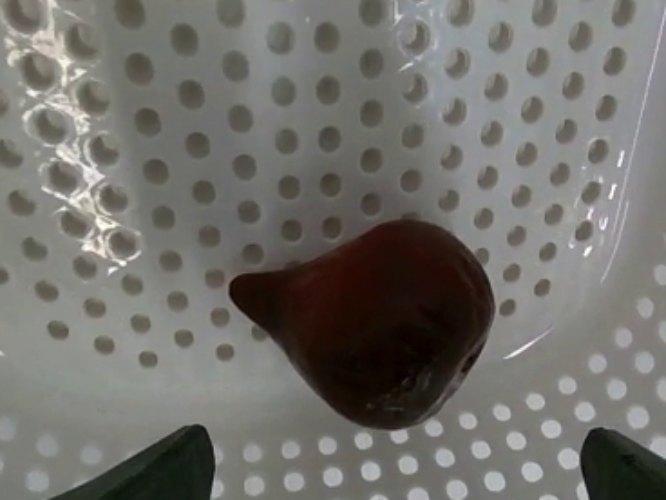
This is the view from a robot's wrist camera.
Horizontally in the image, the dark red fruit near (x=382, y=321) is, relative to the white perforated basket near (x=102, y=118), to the right.
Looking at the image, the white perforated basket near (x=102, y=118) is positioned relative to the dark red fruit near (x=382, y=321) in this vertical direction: up.
